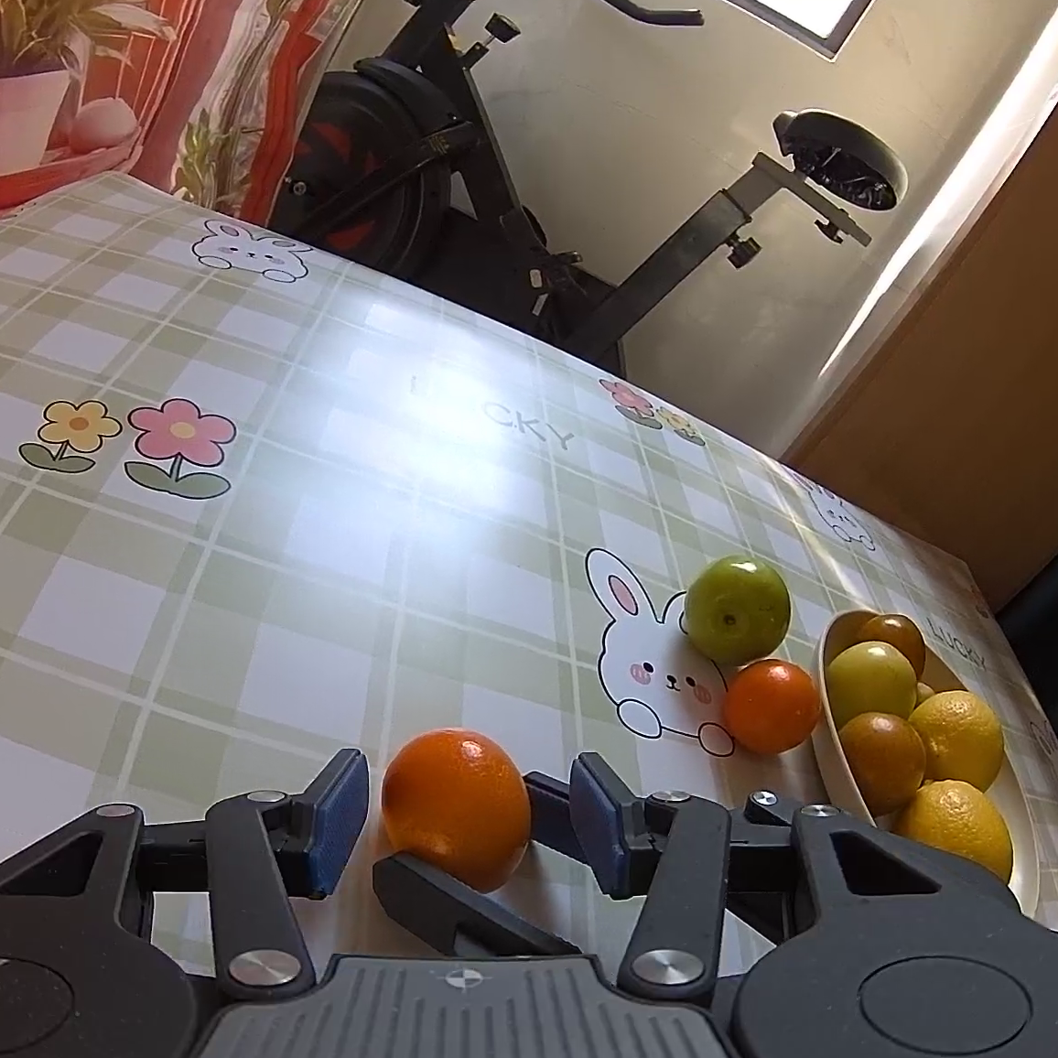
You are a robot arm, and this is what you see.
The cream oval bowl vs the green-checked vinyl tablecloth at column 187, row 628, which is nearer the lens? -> the green-checked vinyl tablecloth
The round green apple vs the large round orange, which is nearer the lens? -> the large round orange
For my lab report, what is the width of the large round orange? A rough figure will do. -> about 3 cm
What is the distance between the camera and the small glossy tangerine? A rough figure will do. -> about 23 cm
